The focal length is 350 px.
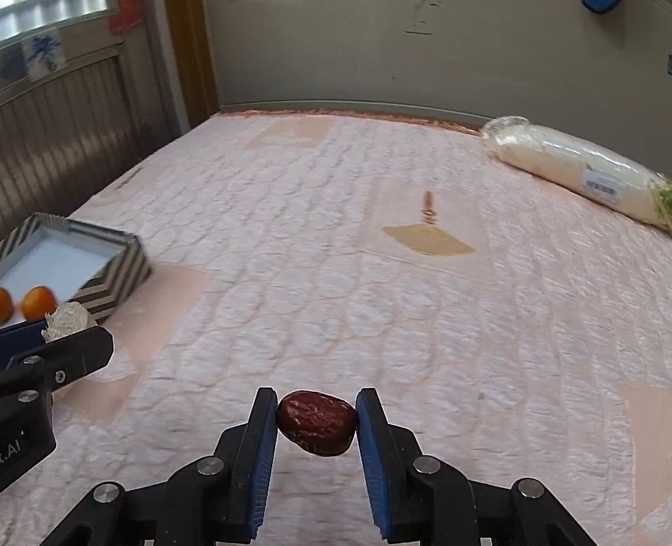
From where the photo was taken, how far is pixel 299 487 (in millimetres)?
134

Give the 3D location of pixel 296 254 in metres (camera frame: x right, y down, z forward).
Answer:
(-0.029, -0.014, 0.262)

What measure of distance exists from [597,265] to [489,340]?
16.5 centimetres

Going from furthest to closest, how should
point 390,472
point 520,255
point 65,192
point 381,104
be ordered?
point 381,104 → point 65,192 → point 520,255 → point 390,472

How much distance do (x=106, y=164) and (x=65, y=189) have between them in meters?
0.107

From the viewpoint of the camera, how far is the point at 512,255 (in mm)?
261

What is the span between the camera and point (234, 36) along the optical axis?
638 mm

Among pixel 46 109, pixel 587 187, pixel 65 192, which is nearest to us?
pixel 587 187

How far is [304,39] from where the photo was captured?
2.023 feet

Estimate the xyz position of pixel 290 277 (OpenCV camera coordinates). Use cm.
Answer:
(-3.2, 0.3, 24.2)

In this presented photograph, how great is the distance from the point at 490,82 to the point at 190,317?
67.8cm

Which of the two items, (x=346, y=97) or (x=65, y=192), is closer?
(x=65, y=192)

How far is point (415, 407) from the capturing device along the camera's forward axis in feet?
0.541

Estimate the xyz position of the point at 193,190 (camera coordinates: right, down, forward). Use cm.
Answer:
(-15.8, -9.6, 36.1)

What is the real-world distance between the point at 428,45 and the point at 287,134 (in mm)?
363

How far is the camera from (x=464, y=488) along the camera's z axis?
6.4cm

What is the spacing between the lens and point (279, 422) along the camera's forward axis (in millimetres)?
105

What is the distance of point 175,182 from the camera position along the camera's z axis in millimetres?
384

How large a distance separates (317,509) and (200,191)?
0.332m

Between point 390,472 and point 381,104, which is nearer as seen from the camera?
point 390,472

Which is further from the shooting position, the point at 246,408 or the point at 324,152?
the point at 324,152

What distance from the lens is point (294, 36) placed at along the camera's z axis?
616 mm

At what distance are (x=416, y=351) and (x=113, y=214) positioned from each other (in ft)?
1.156
